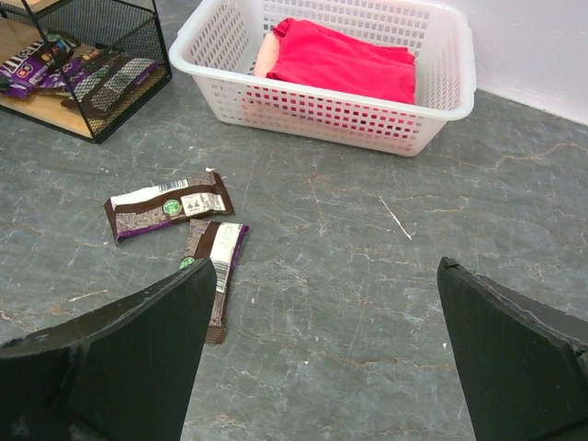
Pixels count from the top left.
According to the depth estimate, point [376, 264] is 16.5 inches from the camera.
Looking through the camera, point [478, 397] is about 4.1 inches away.
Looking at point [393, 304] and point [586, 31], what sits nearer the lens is point [393, 304].
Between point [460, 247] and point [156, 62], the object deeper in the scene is point [156, 62].
